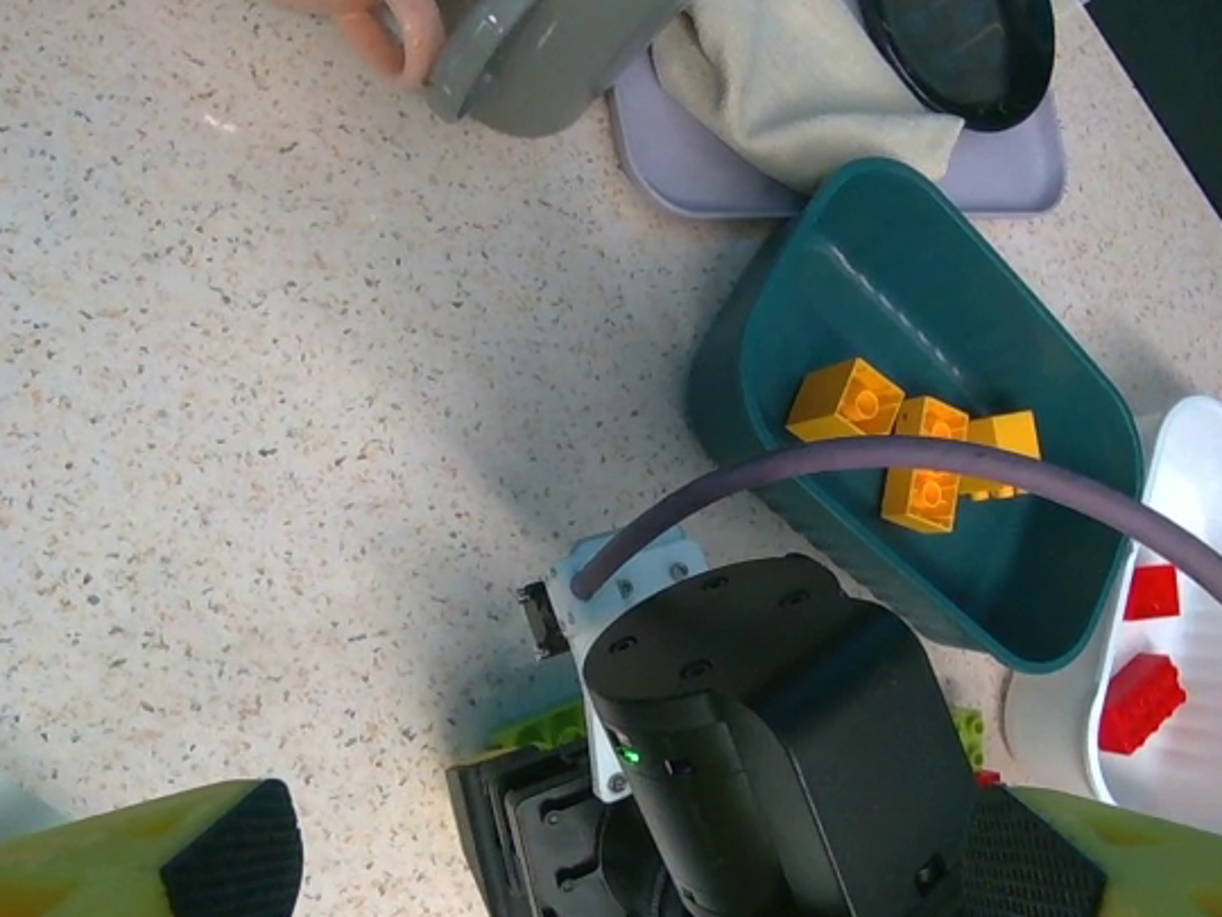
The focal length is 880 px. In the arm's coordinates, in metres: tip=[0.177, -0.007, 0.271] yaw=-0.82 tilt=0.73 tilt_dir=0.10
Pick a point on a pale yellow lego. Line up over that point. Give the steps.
Pale yellow lego: at (842, 399)
Spot straight below the gripper: (292, 653)
Gap right in the image ≈ 0.225 m
Gap up in the image ≈ 0.110 m
Image right, in the arm's axes = (cos(yaw), sin(yaw)) = (cos(-0.82), sin(-0.82)) = (0.682, -0.731)
Image up, in the arm's axes = (-sin(yaw), cos(yaw)) = (0.731, 0.682)
Move = gap right × image right + gap up × image up = 0.225 × (0.682, -0.731) + 0.110 × (0.731, 0.682) = (0.234, -0.089) m
Target = tip + move = (0.177, -0.007) + (0.234, -0.089) = (0.411, -0.096) m
Distance to move = √(0.234² + (-0.089)²) = 0.250 m
Lined up before the move (within 0.02 m)? 0.250 ≥ 0.02, so no
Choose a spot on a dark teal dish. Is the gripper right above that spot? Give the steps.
Dark teal dish: at (883, 279)
Spot straight below the gripper: (292, 653)
Gap right in the image ≈ 0.282 m
Gap up in the image ≈ 0.185 m
Image right, in the arm's axes = (cos(yaw), sin(yaw)) = (cos(-0.82), sin(-0.82)) = (0.682, -0.731)
Image up, in the arm's axes = (-sin(yaw), cos(yaw)) = (0.731, 0.682)
Move = gap right × image right + gap up × image up = 0.282 × (0.682, -0.731) + 0.185 × (0.731, 0.682) = (0.328, -0.080) m
Target = tip + move = (0.177, -0.007) + (0.328, -0.080) = (0.505, -0.087) m
Distance to move = √(0.328² + (-0.080)²) = 0.338 m
Lined up (within 0.02 m)? 0.338 ≥ 0.02, so no
